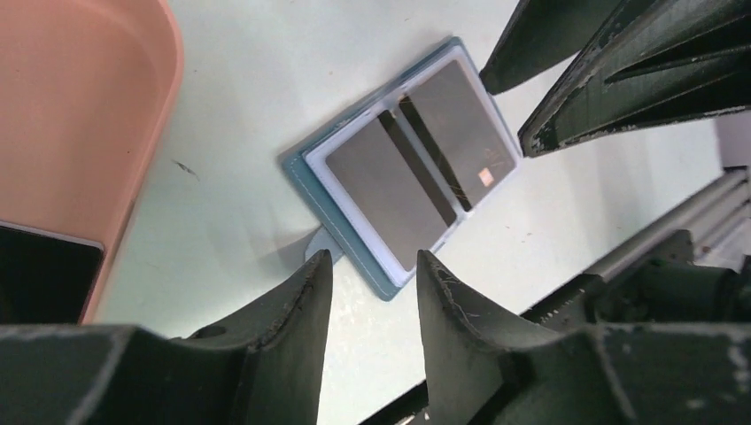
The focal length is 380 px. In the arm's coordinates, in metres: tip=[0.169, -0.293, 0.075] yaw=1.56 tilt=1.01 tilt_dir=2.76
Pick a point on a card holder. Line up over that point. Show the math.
Card holder: at (413, 168)
Going straight down, the gripper lands at: (309, 250)
Gap right in the picture ≈ 0.062 m
Gap up in the picture ≈ 0.049 m
Picture right, in the arm's axes = (cos(yaw), sin(yaw)) = (cos(1.56), sin(1.56)) = (0.011, 1.000)
Picture up, in the arm's axes = (-sin(yaw), cos(yaw)) = (-1.000, 0.011)
Move = gap right · picture right + gap up · picture up = 0.062 · (0.011, 1.000) + 0.049 · (-1.000, 0.011) = (-0.048, 0.063) m
Target = tip + move = (0.169, -0.293) + (-0.048, 0.063) = (0.121, -0.230) m
Distance to move = √((-0.048)² + 0.063²) = 0.079 m
Already lined up (within 0.02 m)? 0.079 ≥ 0.02, so no
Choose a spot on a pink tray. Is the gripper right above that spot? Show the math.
Pink tray: at (89, 106)
Going straight down, the gripper lands at: (309, 250)
Gap right in the picture ≈ -0.101 m
Gap up in the picture ≈ 0.064 m
Picture right, in the arm's axes = (cos(yaw), sin(yaw)) = (cos(1.56), sin(1.56)) = (0.011, 1.000)
Picture up, in the arm's axes = (-sin(yaw), cos(yaw)) = (-1.000, 0.011)
Move = gap right · picture right + gap up · picture up = -0.101 · (0.011, 1.000) + 0.064 · (-1.000, 0.011) = (-0.065, -0.100) m
Target = tip + move = (0.169, -0.293) + (-0.065, -0.100) = (0.104, -0.393) m
Distance to move = √((-0.065)² + (-0.100)²) = 0.119 m
Lined up (within 0.02 m)? 0.119 ≥ 0.02, so no
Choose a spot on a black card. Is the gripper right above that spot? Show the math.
Black card: at (40, 275)
Going straight down, the gripper lands at: (309, 250)
Gap right in the picture ≈ -0.114 m
Gap up in the picture ≈ -0.006 m
Picture right, in the arm's axes = (cos(yaw), sin(yaw)) = (cos(1.56), sin(1.56)) = (0.011, 1.000)
Picture up, in the arm's axes = (-sin(yaw), cos(yaw)) = (-1.000, 0.011)
Move = gap right · picture right + gap up · picture up = -0.114 · (0.011, 1.000) + (-0.006) · (-1.000, 0.011) = (0.005, -0.114) m
Target = tip + move = (0.169, -0.293) + (0.005, -0.114) = (0.174, -0.407) m
Distance to move = √(0.005² + (-0.114)²) = 0.114 m
Lined up (within 0.02 m)? 0.114 ≥ 0.02, so no
